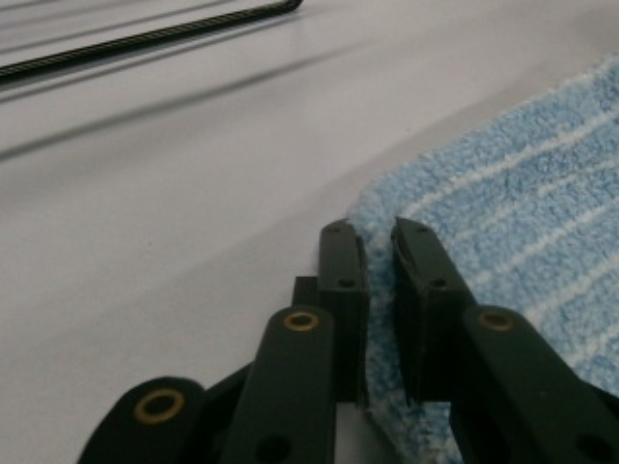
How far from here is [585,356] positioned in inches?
3.70

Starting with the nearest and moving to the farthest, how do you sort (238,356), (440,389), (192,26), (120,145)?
(440,389), (238,356), (120,145), (192,26)

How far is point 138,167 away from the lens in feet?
0.395

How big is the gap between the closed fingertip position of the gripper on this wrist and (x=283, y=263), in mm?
23

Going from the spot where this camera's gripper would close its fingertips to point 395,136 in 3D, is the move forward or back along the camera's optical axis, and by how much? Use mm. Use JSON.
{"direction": "forward", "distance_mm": 29}

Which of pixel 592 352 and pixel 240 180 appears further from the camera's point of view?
pixel 240 180

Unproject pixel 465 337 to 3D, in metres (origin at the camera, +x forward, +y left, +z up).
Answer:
(0.067, -0.025, -0.017)

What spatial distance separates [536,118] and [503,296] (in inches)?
2.39

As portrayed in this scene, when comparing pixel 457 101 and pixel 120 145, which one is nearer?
pixel 120 145

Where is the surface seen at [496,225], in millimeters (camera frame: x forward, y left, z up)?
(108, -49, 2)

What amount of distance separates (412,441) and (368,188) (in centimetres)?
6.3

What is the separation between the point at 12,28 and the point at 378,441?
15.9cm

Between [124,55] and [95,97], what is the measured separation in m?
0.020

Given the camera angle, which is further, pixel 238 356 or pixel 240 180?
pixel 240 180

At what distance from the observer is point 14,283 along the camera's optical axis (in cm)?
10.1

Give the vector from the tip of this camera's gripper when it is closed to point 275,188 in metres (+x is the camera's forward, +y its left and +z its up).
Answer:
(0.012, 0.026, 0.019)

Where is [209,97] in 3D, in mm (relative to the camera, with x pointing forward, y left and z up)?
(135, 32, 43)

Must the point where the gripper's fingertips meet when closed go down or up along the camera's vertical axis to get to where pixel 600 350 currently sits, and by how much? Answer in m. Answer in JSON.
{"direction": "down", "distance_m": 0.022}

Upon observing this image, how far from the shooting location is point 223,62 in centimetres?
14.3

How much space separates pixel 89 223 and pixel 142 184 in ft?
0.055

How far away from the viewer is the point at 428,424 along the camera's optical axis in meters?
0.081

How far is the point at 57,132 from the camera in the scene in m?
0.121

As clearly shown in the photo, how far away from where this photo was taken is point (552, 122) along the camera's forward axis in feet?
0.408

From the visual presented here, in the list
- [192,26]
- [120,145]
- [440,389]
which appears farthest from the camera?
[192,26]

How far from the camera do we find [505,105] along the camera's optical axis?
0.517ft

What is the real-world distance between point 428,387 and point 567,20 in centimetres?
20.2

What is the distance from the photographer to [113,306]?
10.2 centimetres
